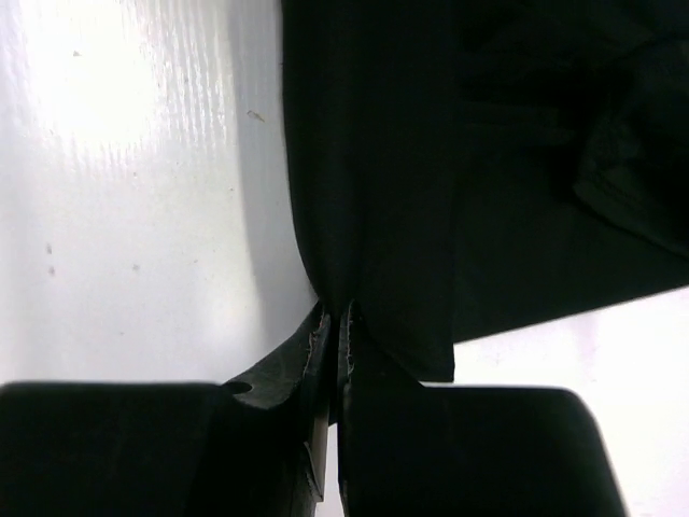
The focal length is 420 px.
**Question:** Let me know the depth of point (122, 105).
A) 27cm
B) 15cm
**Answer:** B

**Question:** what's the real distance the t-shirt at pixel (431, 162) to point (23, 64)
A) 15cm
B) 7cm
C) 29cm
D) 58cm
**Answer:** A

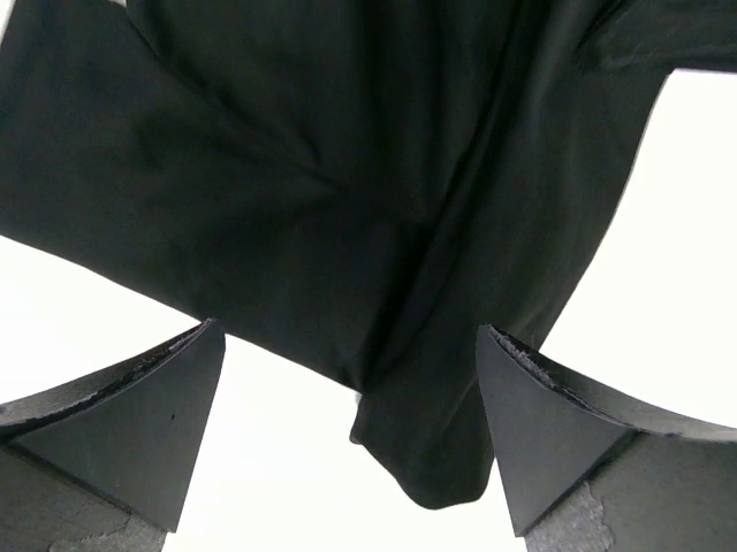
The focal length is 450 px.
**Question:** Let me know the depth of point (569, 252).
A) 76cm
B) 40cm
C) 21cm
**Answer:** C

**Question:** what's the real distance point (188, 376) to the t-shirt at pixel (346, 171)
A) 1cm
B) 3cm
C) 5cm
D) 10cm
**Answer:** D

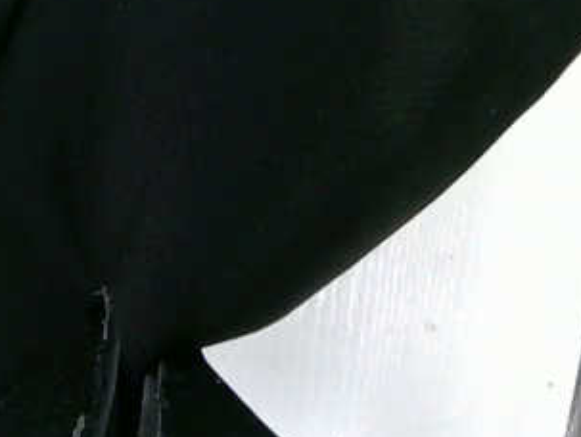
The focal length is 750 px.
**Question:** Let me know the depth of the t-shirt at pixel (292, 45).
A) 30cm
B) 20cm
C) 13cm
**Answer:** C

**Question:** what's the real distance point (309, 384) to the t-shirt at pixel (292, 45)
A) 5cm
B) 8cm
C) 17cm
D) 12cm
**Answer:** D

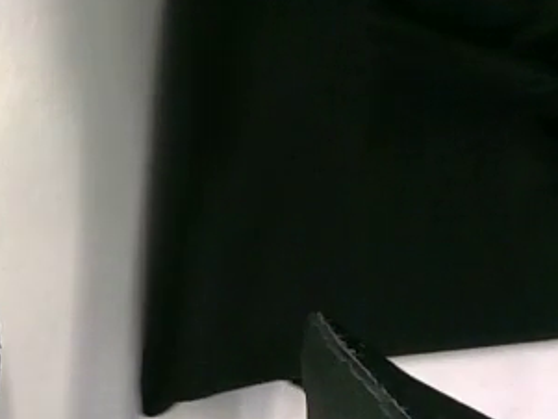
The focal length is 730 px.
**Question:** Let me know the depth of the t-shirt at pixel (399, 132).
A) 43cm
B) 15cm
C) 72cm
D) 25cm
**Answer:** D

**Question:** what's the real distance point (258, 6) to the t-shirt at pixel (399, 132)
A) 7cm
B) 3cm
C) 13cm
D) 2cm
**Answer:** A

